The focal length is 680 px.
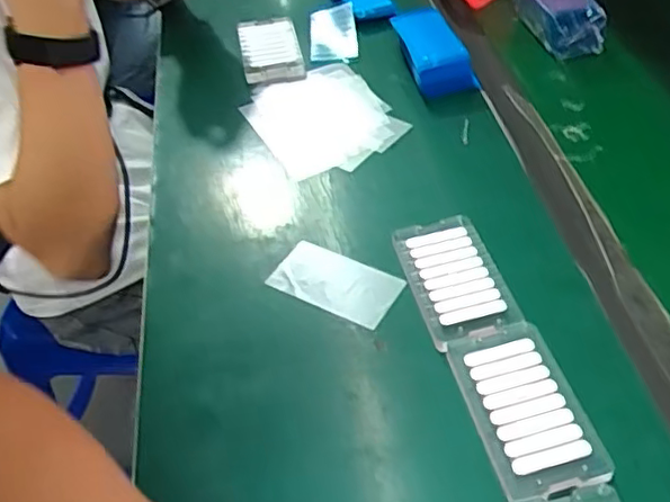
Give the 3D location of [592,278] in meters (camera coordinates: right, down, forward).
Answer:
(0.203, 0.022, 0.525)

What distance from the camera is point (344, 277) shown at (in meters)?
0.55

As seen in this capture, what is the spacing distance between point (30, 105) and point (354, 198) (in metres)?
0.27

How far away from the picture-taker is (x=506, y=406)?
1.454 feet

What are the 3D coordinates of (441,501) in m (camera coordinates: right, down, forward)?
(0.065, 0.153, 0.413)

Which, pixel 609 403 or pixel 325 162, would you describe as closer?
pixel 609 403

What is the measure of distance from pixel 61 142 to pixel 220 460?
0.29m

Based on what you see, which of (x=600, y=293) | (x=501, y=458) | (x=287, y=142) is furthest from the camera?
(x=287, y=142)

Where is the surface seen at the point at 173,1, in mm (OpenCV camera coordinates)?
(-196, -306, 851)

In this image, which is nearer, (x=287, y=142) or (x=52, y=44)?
(x=52, y=44)

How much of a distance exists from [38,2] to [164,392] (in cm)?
31.7

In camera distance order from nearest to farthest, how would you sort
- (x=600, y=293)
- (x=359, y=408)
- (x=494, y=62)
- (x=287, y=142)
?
(x=359, y=408), (x=600, y=293), (x=287, y=142), (x=494, y=62)

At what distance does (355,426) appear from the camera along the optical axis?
0.46 meters

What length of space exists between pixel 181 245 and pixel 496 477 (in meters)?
0.34

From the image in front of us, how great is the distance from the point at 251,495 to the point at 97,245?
296 millimetres

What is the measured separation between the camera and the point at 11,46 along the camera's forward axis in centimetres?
53.1

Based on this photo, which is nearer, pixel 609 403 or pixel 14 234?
pixel 609 403

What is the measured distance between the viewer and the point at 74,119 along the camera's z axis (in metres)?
0.56

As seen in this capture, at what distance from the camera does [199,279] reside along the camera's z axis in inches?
22.66

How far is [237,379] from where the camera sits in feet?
1.64

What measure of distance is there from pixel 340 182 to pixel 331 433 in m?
0.26

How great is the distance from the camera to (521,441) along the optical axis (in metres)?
0.42

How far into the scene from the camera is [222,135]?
0.71m
